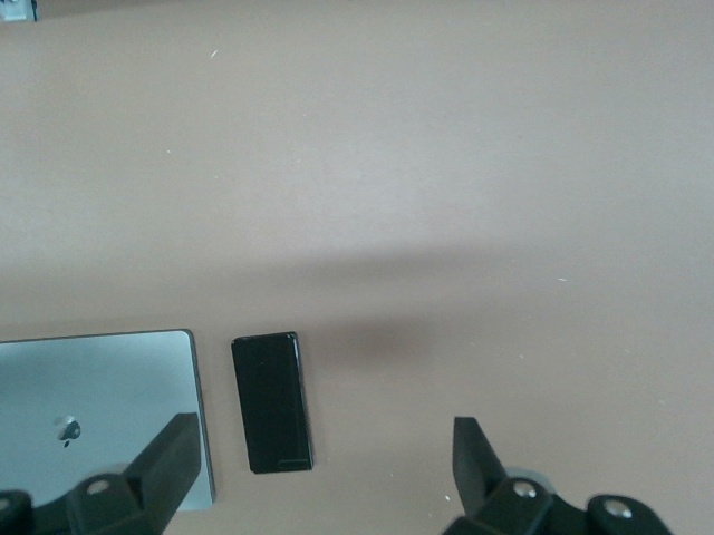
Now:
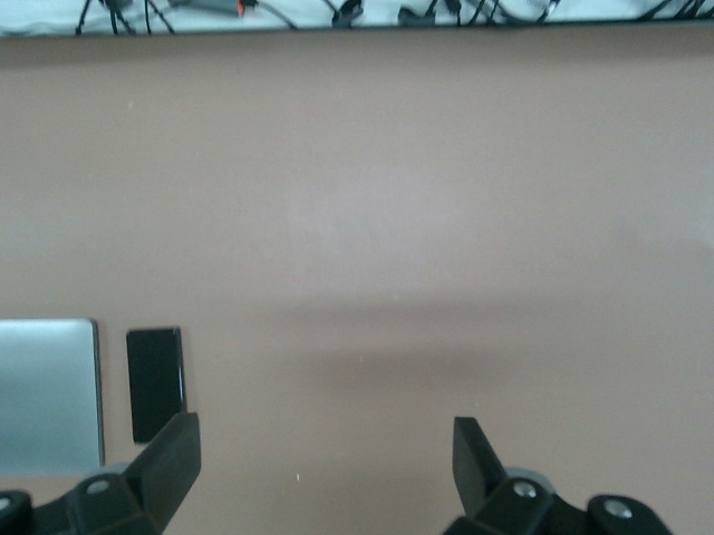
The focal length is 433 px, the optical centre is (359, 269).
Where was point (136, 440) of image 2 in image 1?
[256, 473]
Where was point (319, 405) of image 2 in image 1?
[473, 415]
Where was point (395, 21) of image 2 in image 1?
out of view
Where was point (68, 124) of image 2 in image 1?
[137, 87]
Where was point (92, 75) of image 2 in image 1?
[162, 20]
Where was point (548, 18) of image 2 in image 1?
out of view
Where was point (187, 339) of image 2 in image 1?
[307, 346]
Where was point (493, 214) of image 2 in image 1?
[686, 169]
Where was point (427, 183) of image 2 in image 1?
[602, 135]
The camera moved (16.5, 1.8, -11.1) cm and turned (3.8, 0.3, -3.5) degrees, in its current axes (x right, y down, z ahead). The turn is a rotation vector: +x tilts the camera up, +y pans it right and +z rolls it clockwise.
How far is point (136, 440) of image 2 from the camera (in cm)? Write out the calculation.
In image 1: (256, 473)
Lens distortion: small
Corrected for the turn = (256, 473) rotated by (-3.8, -0.3, 3.5) degrees = (236, 502)
Shift in x = 236 - 136 = 100 px
Pixels from centre = 236 - 359 = -123 px
Depth = (focal length × move right - pixels from centre × move ahead) / shift = (433 × 16.5 - (-123) × (-11.1)) / 100 = (7144.5 - 1365.3) / 100 = 5779.2 / 100 = 57.8 cm
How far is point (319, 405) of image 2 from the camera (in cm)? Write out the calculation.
In image 1: (473, 415)
Lens distortion: small
Corrected for the turn = (473, 415) rotated by (-3.8, -0.3, 3.5) degrees = (463, 454)
Shift in x = 463 - 319 = 144 px
Pixels from centre = 463 - 359 = 104 px
Depth = (focal length × move right - pixels from centre × move ahead) / shift = (433 × 16.5 - 104 × (-11.1)) / 144 = (7144.5 - (-1154.4)) / 144 = 8298.9 / 144 = 57.6 cm
